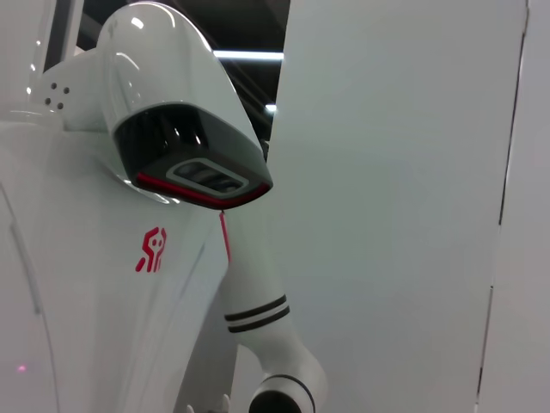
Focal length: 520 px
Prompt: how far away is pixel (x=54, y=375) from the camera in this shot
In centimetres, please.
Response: Around 27.0 cm.

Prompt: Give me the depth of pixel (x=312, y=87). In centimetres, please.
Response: Around 88.5 cm.

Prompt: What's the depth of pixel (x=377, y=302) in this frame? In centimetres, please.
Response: Around 83.0 cm.

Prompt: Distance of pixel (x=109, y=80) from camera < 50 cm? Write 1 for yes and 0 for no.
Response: 1

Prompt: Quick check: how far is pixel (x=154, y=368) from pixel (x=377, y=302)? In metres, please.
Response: Around 0.522 m.

